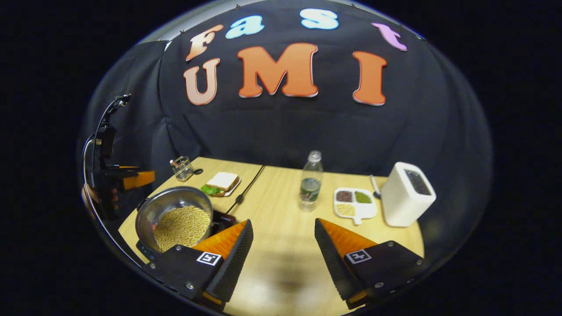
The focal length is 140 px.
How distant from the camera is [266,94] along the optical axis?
49.2cm

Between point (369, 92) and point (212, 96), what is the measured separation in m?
0.69

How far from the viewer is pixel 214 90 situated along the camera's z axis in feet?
1.80

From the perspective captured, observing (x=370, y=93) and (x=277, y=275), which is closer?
(x=277, y=275)

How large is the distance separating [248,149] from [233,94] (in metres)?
0.31

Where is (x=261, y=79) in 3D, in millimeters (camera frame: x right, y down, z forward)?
(-64, -411, 457)

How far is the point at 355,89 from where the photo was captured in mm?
380

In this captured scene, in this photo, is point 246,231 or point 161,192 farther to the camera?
point 161,192

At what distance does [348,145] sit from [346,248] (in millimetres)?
542

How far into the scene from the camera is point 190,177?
0.63 meters

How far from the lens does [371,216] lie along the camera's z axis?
35.8 cm

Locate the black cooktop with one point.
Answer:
(225, 218)

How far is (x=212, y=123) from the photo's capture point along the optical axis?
0.65 metres

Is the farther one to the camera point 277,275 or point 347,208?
point 347,208

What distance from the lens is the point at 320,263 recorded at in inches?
10.31

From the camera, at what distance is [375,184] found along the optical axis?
494 mm

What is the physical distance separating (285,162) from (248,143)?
20.1 cm

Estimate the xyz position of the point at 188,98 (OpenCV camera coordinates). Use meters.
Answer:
(-0.498, -0.464, 0.595)
